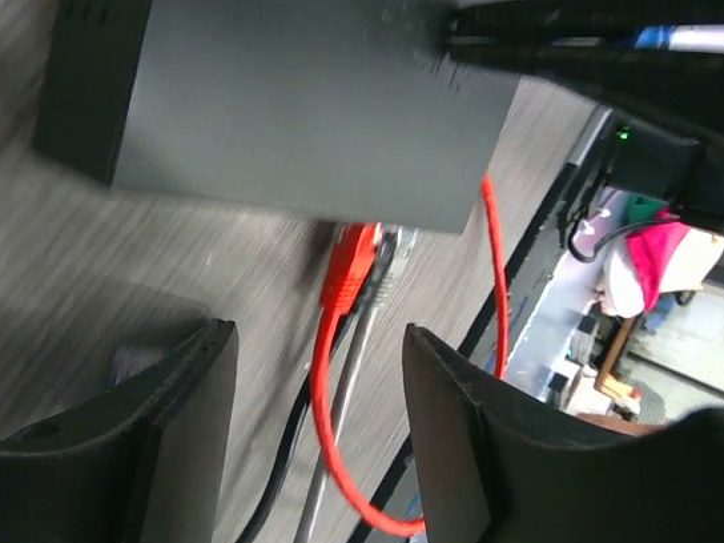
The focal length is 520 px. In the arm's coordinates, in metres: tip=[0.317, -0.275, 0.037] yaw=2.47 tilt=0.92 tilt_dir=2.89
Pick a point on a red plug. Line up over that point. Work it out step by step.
Red plug: pixel (349, 265)
Where the gripper would land: (259, 301)
Offset right in the image ≈ 0.025 m
Offset up in the image ≈ 0.007 m
Image right, in the arm's axes = (cos(yaw), sin(yaw)) = (cos(2.47), sin(2.47)) = (-0.783, 0.622)
Image up, in the arm's axes = (-sin(yaw), cos(yaw)) = (-0.622, -0.783)
Move = offset right · image right + offset up · image up = 0.025 · (-0.783, 0.622) + 0.007 · (-0.622, -0.783) = (-0.024, 0.010) m
Goal = tip + move = (0.317, -0.275) + (-0.024, 0.010) = (0.293, -0.265) m
Length of the move = √((-0.024)² + 0.010²) = 0.026 m
Lined up to begin with (within 0.02 m)? 0.026 ≥ 0.02, so no
